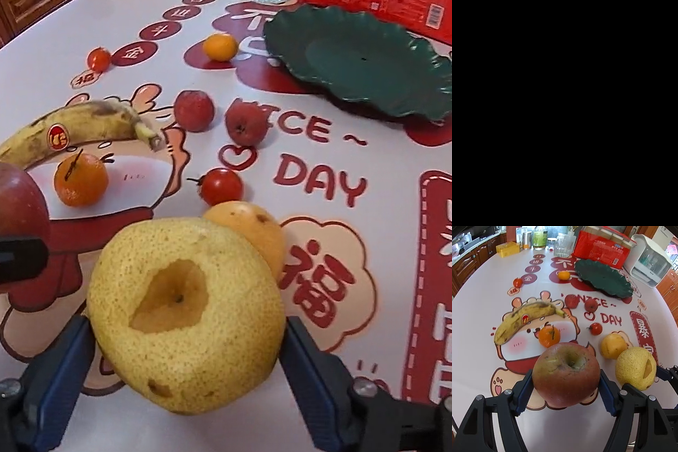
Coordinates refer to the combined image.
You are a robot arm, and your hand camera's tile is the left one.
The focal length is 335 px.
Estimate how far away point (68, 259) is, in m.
0.219
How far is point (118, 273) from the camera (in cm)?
10.2
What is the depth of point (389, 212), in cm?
20.9
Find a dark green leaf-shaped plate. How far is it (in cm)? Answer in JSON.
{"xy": [360, 60], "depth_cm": 30.0}
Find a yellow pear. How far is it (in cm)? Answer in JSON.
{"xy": [187, 314], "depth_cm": 9.3}
